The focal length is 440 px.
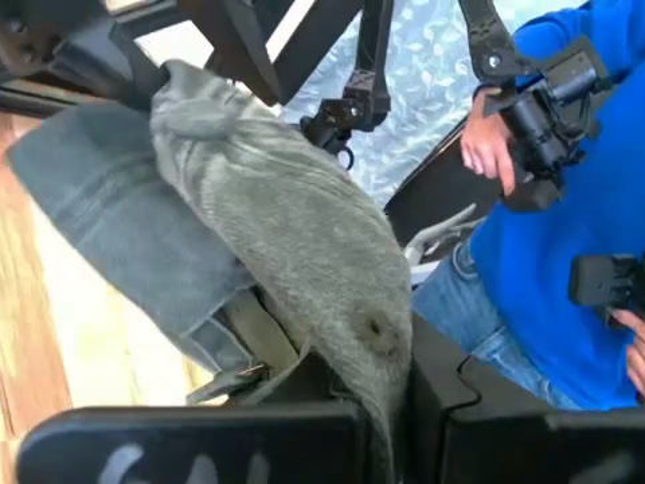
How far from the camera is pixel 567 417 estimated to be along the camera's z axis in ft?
0.113

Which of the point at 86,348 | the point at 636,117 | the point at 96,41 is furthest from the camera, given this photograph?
the point at 636,117

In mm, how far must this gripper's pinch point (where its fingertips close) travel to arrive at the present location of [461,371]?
41

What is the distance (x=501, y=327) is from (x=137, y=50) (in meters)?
0.716

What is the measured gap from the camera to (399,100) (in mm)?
2431

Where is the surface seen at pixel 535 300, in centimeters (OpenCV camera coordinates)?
(34.6, 9.5, 68.6)

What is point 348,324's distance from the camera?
79mm

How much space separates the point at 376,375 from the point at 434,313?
0.782 metres

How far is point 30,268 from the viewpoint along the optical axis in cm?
36.3

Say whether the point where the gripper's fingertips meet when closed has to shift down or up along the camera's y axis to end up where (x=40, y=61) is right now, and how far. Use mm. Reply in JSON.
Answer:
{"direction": "up", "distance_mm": 84}

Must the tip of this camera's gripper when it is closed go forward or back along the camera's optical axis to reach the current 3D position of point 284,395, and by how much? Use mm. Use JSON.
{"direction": "back", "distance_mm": 48}

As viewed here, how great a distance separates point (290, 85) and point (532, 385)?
7.727 feet

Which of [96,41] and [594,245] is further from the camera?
[594,245]

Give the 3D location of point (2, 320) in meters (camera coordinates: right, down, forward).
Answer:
(-0.234, 0.058, 0.328)

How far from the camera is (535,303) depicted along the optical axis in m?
0.686

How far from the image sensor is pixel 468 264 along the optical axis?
0.780 meters

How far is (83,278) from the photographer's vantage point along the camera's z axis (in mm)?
386

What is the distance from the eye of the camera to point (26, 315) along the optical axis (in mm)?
340

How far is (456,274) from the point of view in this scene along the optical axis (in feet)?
2.610

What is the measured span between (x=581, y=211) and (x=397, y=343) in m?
0.690

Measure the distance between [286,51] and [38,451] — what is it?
9.222ft

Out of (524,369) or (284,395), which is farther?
(524,369)

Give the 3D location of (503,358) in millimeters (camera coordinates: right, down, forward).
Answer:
(312, 201, 730)

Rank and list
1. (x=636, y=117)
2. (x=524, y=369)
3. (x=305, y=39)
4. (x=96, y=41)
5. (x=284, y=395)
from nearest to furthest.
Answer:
(x=284, y=395) → (x=96, y=41) → (x=636, y=117) → (x=524, y=369) → (x=305, y=39)

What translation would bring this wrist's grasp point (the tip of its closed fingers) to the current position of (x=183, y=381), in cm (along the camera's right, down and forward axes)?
(-13.7, 10.2, 27.6)

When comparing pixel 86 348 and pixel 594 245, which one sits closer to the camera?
pixel 86 348

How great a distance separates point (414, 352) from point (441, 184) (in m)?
2.412
